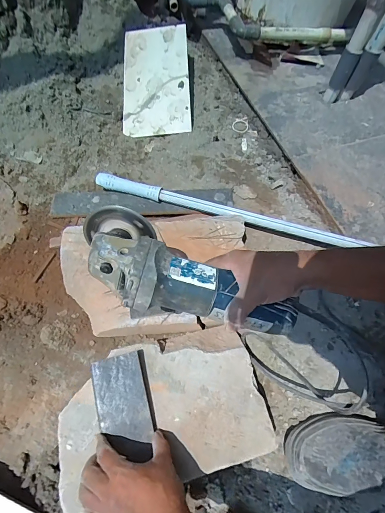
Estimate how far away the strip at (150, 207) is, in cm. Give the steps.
Endpoints: (50, 204), (233, 202)
Real size ~ 40.0 cm
Size in the image = sqrt((233 - 50)**2 + (204 - 202)**2) = 183 px
Focal length ~ 310 px
Depth = focal length * real size / size in the image = 310 * 40.0 / 183 = 67.8 cm
